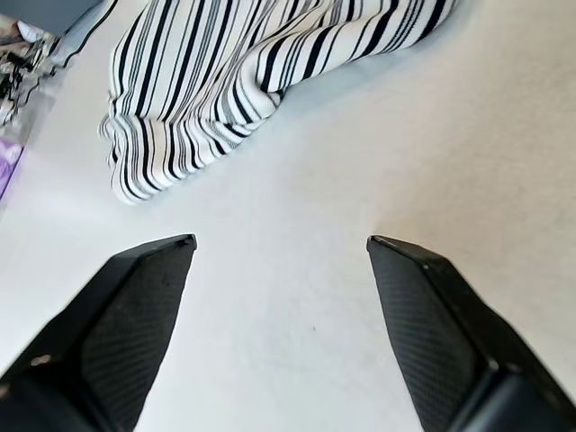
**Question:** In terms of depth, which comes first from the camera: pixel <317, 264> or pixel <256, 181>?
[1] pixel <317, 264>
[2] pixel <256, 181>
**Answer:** [1]

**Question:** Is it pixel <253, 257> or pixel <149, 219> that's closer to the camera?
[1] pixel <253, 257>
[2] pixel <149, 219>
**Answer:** [1]

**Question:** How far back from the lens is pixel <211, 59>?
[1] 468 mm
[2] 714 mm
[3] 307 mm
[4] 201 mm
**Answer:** [4]

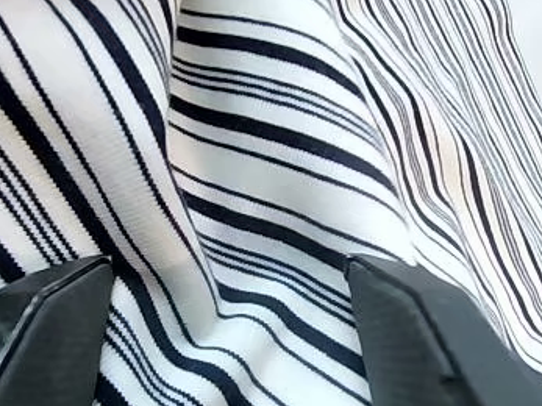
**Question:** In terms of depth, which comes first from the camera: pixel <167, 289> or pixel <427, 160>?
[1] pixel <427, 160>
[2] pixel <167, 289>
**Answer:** [2]

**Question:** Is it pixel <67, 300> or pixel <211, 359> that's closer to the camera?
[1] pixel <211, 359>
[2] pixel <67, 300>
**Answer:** [2]

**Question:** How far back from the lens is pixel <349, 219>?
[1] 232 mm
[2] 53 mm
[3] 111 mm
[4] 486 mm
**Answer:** [3]

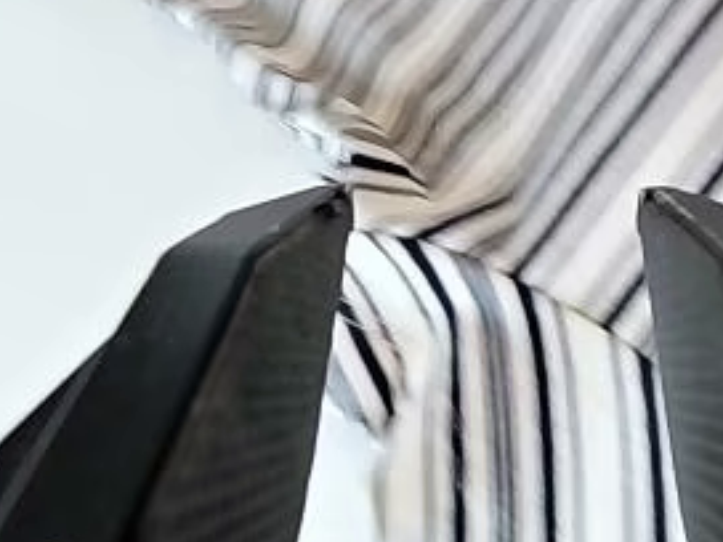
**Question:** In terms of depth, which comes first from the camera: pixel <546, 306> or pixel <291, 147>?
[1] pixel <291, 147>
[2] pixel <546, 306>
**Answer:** [2]

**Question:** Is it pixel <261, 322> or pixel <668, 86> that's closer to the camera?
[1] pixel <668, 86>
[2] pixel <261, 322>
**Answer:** [2]

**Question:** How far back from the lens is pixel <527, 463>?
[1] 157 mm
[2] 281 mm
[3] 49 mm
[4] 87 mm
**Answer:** [1]

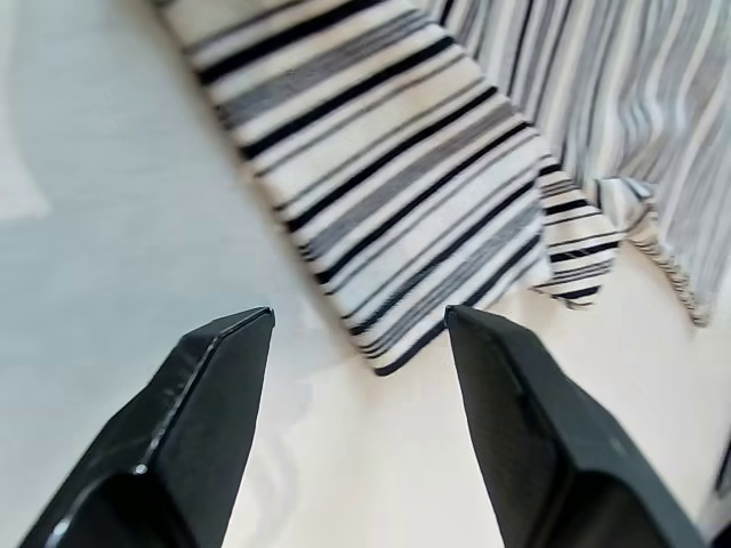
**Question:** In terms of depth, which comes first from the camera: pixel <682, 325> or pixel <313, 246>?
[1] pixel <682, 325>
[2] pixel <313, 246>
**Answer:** [2]

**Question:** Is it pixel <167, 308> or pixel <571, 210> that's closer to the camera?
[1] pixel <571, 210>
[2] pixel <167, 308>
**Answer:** [2]

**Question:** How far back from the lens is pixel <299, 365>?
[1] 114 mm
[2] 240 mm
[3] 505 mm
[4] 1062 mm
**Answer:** [1]

